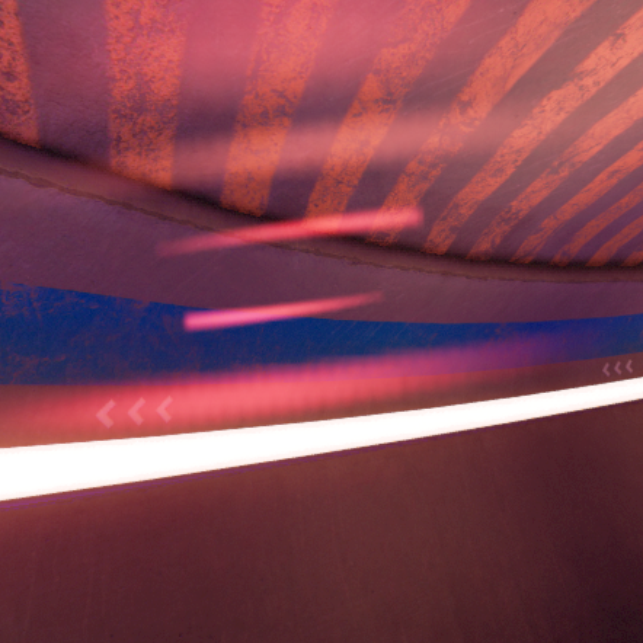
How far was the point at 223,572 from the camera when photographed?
339 inches

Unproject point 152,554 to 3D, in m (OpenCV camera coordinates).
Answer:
(-2.83, 3.80, 7.90)

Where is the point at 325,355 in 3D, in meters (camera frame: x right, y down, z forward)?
(0.04, 0.73, 10.86)

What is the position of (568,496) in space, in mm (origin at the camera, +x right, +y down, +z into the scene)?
(7200, 5060, 14960)

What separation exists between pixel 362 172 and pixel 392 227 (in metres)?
2.00

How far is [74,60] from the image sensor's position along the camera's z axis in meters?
4.67

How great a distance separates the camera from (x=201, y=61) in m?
5.16

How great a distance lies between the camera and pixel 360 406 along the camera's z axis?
38.3ft

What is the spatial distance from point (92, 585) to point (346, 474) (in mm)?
5711

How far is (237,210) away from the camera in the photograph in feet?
24.8

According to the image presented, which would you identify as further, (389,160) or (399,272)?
(399,272)

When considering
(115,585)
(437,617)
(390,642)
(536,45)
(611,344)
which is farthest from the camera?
(611,344)

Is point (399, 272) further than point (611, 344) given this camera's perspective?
No

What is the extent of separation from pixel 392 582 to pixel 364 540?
1046 millimetres

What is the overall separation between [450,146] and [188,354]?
19.5 feet

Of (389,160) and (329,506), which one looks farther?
(329,506)

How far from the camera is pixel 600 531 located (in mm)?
14957

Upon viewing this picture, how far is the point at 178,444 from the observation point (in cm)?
909

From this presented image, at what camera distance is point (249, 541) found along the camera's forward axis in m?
9.14

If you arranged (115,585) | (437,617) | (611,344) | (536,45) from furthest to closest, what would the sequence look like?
(611,344)
(437,617)
(115,585)
(536,45)

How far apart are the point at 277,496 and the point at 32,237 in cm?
683

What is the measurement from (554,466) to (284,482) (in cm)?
939

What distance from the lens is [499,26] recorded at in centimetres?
586
